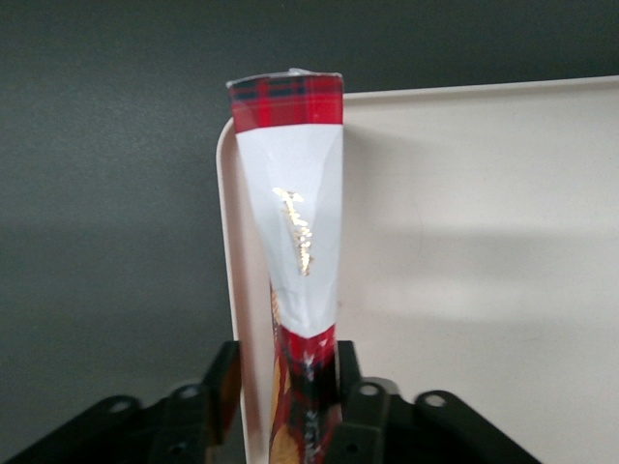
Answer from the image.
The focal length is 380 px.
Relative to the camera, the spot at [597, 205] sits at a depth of 0.233 m.
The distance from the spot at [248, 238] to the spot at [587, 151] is 0.216 m.
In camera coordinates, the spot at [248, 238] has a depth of 0.238 m.
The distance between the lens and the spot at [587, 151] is 0.229 m.
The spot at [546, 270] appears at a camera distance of 0.238 m.
